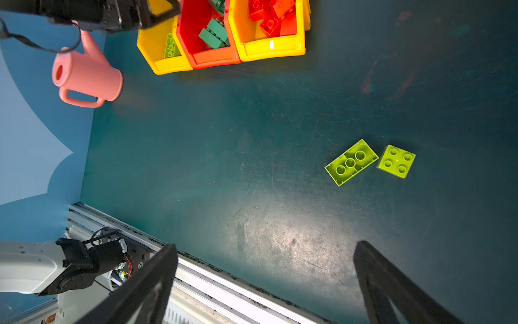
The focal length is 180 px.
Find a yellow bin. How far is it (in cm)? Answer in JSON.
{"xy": [170, 65], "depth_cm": 40.8}
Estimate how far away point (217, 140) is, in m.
0.382
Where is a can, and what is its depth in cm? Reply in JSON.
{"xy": [87, 76], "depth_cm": 46.8}
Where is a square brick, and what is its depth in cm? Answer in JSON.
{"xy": [395, 161], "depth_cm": 24.0}
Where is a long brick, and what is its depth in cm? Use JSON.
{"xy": [351, 162], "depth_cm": 26.4}
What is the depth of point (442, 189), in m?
0.233
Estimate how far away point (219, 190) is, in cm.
36.8
